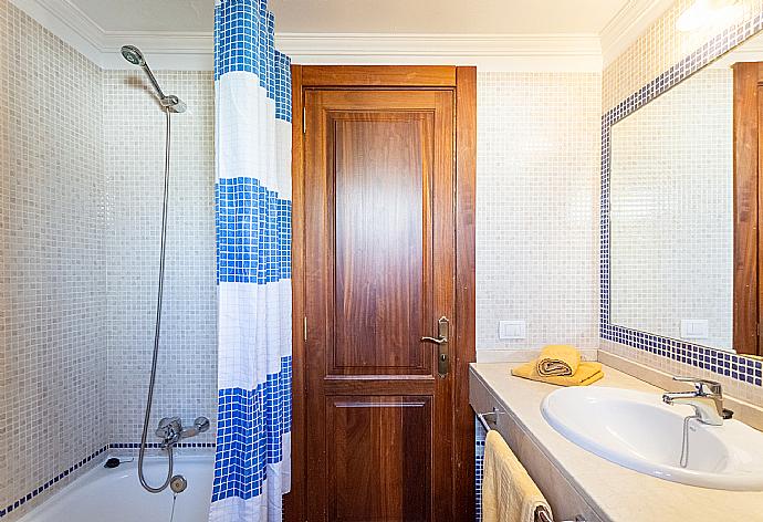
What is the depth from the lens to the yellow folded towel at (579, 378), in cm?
196.9
